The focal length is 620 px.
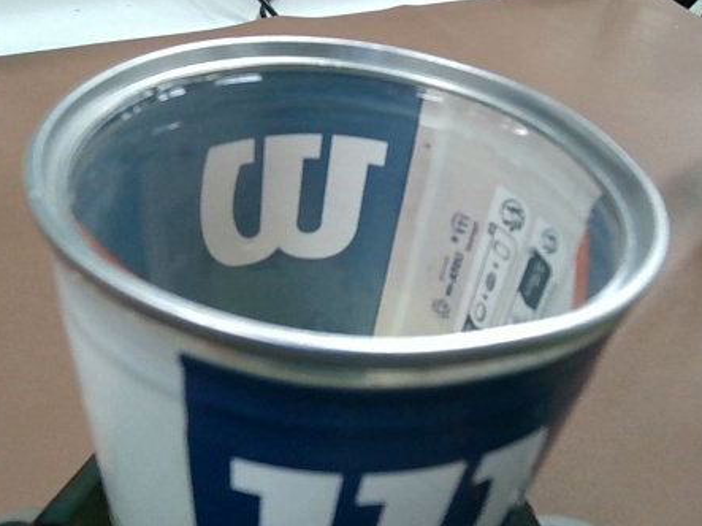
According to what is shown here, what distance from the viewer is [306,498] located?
0.260ft

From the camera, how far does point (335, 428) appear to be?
0.238ft

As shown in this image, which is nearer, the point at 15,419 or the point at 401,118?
the point at 401,118

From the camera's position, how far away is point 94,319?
7.7 centimetres

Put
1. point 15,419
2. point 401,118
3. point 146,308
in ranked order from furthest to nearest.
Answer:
point 15,419 > point 401,118 > point 146,308

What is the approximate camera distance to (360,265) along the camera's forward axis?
0.15 meters

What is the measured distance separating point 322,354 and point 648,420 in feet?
1.04

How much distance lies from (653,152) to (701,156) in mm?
57

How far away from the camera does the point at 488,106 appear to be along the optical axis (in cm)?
12.9

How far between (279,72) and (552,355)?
8.6 centimetres

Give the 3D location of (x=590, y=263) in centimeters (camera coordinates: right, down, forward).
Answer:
(4.2, 0.0, 10.8)

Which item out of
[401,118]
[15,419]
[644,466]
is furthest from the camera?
[644,466]

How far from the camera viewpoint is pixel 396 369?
0.225 feet

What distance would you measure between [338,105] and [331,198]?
22 millimetres

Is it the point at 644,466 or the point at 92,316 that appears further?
the point at 644,466

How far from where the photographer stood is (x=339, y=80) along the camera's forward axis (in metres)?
0.13

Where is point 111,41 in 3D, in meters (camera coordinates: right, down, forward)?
(-0.203, -0.188, 0.512)

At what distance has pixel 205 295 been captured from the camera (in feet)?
0.47

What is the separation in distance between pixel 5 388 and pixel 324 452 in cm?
24.4

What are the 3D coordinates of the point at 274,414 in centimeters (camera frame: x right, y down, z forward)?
(-0.9, 1.8, 7.2)

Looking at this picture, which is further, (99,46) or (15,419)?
(99,46)

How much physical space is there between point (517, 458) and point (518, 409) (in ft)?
0.04

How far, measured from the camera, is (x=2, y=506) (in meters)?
0.23
